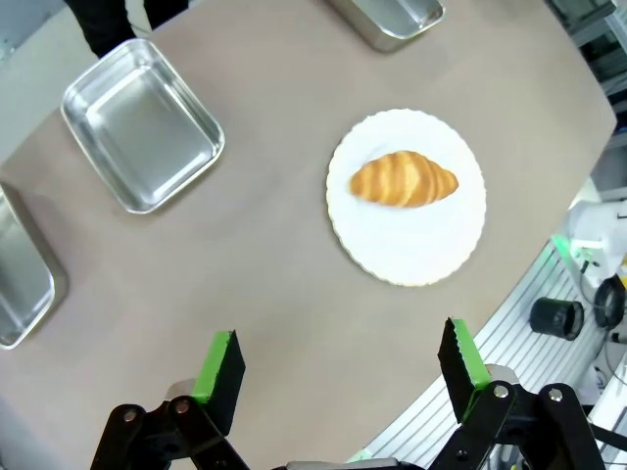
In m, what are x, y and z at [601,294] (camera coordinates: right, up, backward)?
(0.719, -0.135, -0.677)

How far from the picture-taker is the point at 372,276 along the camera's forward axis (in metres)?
0.43

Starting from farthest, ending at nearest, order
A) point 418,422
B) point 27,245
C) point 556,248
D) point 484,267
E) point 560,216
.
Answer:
point 556,248, point 418,422, point 560,216, point 484,267, point 27,245

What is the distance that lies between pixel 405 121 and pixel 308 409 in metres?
0.38

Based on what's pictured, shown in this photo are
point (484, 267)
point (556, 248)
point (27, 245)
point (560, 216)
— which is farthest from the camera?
point (556, 248)

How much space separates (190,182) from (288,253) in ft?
0.46

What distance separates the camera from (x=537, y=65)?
0.51 metres

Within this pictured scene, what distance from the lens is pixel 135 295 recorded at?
370 millimetres

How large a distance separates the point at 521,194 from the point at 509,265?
113mm

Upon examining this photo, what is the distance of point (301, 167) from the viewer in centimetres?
41.4

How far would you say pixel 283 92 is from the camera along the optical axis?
0.41 m

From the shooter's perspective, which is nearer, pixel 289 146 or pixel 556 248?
pixel 289 146

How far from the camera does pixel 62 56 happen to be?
3.691 feet

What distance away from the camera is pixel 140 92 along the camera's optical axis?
1.214ft

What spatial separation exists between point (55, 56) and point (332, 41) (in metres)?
1.47

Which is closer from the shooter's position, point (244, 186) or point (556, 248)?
point (244, 186)

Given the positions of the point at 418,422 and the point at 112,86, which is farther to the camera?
the point at 418,422

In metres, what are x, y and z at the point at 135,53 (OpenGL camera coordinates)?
(-0.204, 0.214, -0.331)

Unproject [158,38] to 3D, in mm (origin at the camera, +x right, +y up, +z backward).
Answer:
(-202, 261, -377)

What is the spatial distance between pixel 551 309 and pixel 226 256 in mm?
633

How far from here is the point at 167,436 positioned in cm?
8.7

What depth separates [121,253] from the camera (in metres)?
0.37

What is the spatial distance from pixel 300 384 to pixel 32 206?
402 millimetres
